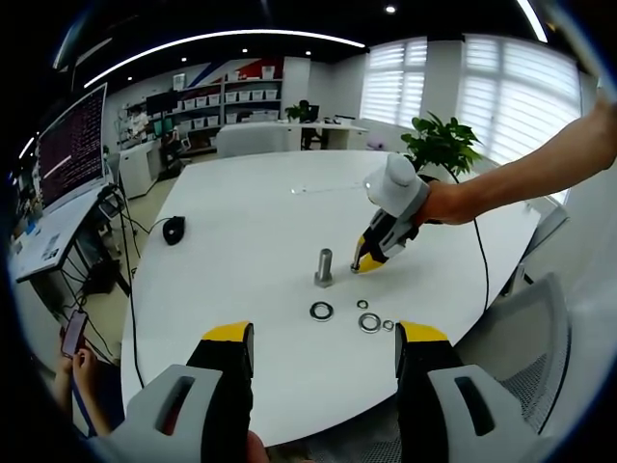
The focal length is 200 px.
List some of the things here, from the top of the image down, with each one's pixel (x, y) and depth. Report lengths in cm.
- white storage bin: [268, 71]; 347.1 cm
- white window blind: [393, 83]; 271.0 cm
- white storage bin: [270, 95]; 379.7 cm
- white storage bin: [244, 95]; 356.0 cm
- white storage bin: [213, 99]; 329.8 cm
- white storage bin: [213, 121]; 356.1 cm
- green potted plant: [449, 145]; 73.3 cm
- black computer mouse: [174, 229]; 39.1 cm
- silver metal bolt: [323, 278]; 33.5 cm

